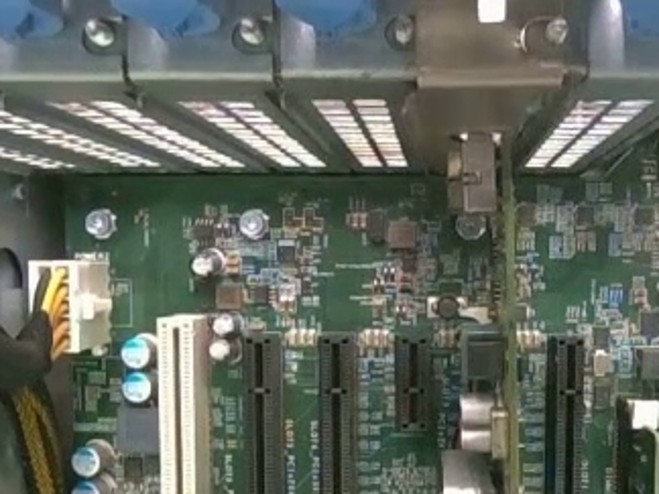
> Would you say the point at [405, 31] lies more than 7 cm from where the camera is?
yes
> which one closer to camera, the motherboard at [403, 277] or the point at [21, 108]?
the point at [21, 108]
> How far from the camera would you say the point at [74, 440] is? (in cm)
22.8 cm
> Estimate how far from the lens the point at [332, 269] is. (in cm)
22.0 cm
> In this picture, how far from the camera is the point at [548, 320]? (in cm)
21.1 cm
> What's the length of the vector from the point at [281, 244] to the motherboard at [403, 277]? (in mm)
34 mm
